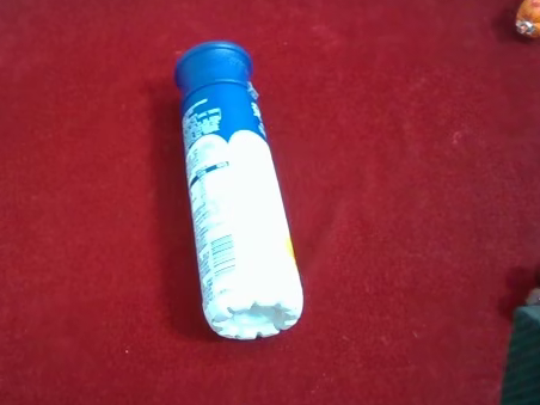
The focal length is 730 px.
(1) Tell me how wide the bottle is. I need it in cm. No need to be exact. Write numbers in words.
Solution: Five centimetres
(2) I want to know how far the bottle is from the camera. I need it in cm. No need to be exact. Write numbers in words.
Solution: Thirty-seven centimetres
